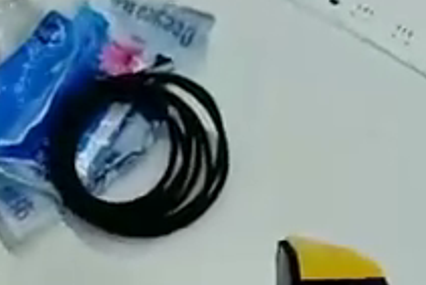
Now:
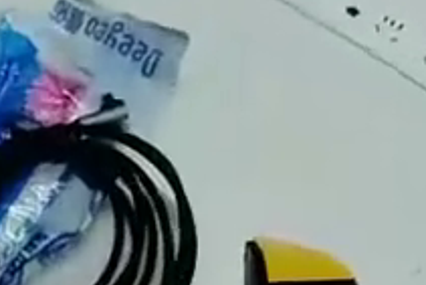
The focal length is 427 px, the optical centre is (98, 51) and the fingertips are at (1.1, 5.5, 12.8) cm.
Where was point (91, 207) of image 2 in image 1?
[151, 132]
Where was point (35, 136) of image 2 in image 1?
[107, 85]
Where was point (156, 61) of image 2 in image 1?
[191, 35]
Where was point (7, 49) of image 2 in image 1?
[87, 22]
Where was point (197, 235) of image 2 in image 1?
[228, 148]
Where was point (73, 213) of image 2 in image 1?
[138, 137]
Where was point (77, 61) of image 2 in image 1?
[135, 34]
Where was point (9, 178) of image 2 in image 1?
[90, 114]
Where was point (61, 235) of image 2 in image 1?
[131, 153]
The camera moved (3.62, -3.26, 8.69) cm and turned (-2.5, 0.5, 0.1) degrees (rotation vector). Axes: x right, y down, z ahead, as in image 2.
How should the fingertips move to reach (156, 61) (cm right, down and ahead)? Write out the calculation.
Match in image 1: (191, 35)
Lens distortion: small
Without the rotation = (191, 35) rotated by (2.5, -0.5, -0.1) degrees = (187, 16)
Disparity in y = 16 − 61 = -45 px
Pixels from centre = 16 − 51 = -35 px
Depth = (focal length × move down − pixels from centre × move ahead) / disparity = (427 × (-3.26) − (-35) × 8.69) / (-45) = (-1392.02 − (-304.15)) / (-45) = -1087.87 / (-45) = 24.2 cm
Right of the camera = (x − centre x) × depth / focal length = (156 − 98) × 24.2 / 427 = 3.3 cm
Down from the camera = (y − centre y) × depth / focal length = (61 − 51) × 24.2 / 427 = 0.6 cm
From the fingertips = (right, down, depth) − fingertips = (3.3, 0.6, 24.2) − (1.1, 5.5, 12.8) = (2.2, -4.9, 11.4) cm
Is that point where the fingertips would close? no
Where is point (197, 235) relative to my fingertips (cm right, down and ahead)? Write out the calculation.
Match in image 1: (228, 148)
Lens distortion: too large to triangulate
Estimated depth ≈ 18.0 cm
Right of the camera ≈ 4.6 cm
Down from the camera ≈ 8.5 cm
From the fingertips = (right, down, depth) − fingertips = (4.6, 8.5, 18.0) − (1.1, 5.5, 12.8) = (3.5, 3.0, 5.2) cm
Is that point where the fingertips would close? no
